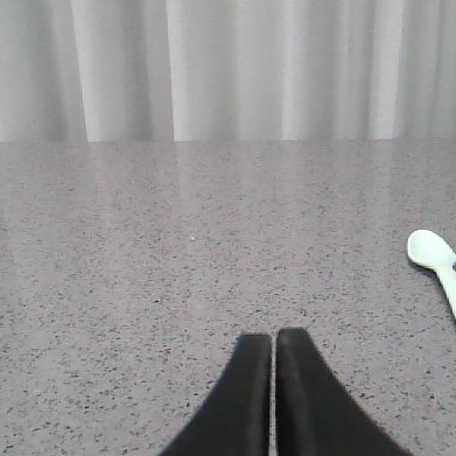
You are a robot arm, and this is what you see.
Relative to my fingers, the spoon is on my right.
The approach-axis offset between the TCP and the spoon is 10.9in.
